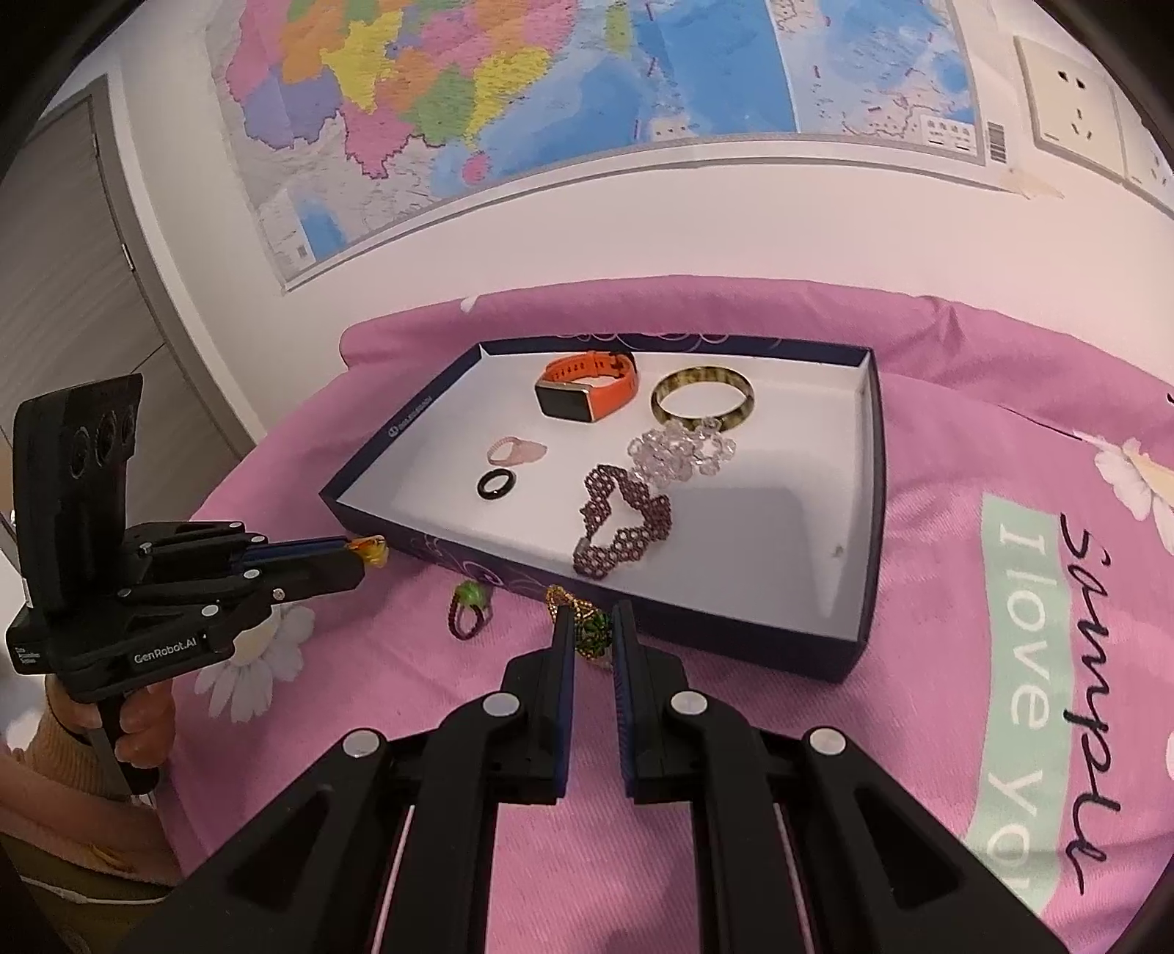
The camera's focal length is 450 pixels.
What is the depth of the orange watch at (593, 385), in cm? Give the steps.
Physical size ≈ 6.4 cm
Endpoints: (537, 399), (637, 376)
Size in pixels = √((637 - 537)² + (399 - 376)²) = 103 px
Depth = focal length × physical size / size in pixels = 450 × 6.4 / 103 = 28.0 cm
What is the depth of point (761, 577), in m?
0.172
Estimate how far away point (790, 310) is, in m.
0.278
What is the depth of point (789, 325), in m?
0.284
